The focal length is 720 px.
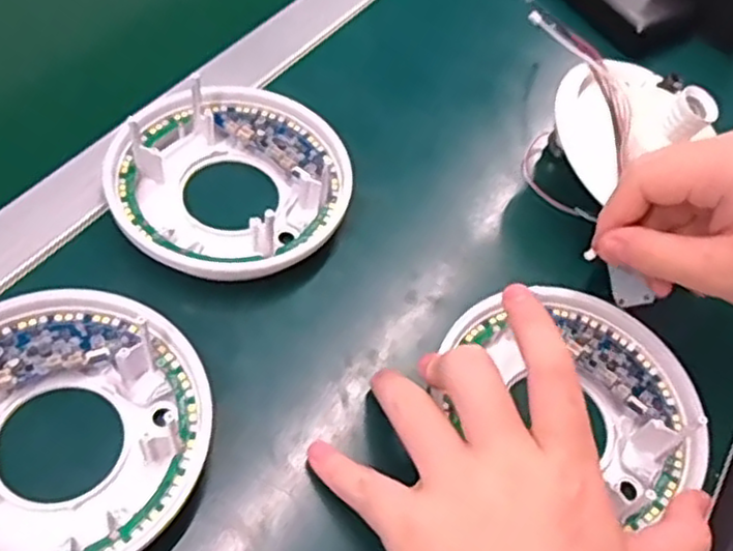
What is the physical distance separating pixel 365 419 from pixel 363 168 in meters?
0.167

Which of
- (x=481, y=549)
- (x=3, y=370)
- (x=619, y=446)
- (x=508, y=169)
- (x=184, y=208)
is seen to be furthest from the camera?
(x=508, y=169)

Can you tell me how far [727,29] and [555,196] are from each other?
23.2 cm

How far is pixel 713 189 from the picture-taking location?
32.8 cm

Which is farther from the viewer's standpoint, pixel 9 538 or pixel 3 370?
pixel 3 370

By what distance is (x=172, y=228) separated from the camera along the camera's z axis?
0.390 metres

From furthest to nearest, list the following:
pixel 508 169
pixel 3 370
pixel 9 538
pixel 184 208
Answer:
pixel 508 169 → pixel 184 208 → pixel 3 370 → pixel 9 538

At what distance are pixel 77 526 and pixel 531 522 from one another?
0.184m

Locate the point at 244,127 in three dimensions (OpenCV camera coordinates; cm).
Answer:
(-7.2, -8.7, 42.7)

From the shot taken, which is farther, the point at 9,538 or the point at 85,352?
the point at 85,352

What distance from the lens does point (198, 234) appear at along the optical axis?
392 millimetres

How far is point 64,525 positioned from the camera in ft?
0.979

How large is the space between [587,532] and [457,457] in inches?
2.17

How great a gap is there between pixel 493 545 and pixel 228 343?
0.167 meters

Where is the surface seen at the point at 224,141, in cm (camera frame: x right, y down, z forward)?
(-8.6, -8.1, 43.3)

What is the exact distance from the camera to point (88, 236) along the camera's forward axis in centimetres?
37.0

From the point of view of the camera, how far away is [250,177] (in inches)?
16.78

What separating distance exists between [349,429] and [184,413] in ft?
0.257

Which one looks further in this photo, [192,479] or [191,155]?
[191,155]

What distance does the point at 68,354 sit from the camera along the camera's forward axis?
33.4 cm

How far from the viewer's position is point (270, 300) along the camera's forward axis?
379mm

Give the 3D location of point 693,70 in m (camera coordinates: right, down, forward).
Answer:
(0.260, -0.163, 0.574)

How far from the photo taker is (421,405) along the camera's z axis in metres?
0.308
